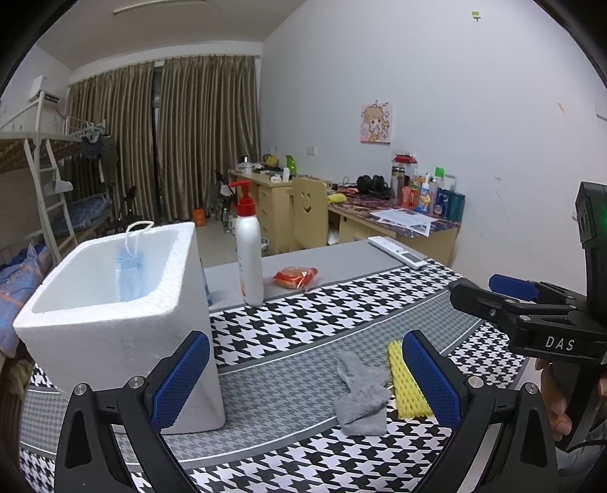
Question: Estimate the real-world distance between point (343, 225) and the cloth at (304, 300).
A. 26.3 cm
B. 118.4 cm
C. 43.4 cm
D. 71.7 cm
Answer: D. 71.7 cm

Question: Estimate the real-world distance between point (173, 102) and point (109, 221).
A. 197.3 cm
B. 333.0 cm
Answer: A. 197.3 cm

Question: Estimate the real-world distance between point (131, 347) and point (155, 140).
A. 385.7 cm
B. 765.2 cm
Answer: A. 385.7 cm

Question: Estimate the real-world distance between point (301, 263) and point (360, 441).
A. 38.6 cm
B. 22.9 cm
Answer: A. 38.6 cm

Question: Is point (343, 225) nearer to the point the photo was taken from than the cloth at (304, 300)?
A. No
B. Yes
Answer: A. No

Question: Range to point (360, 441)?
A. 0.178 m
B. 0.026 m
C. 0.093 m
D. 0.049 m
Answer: A. 0.178 m

